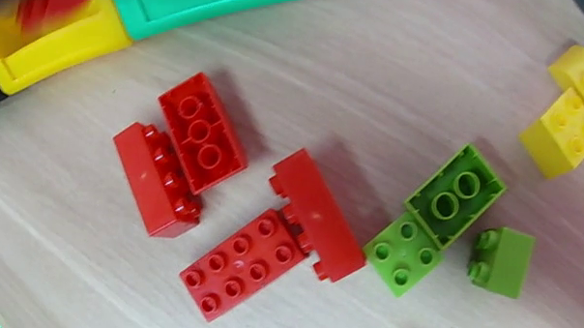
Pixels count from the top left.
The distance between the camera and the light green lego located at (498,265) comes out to 6 inches.
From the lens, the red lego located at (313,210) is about 8 inches away.
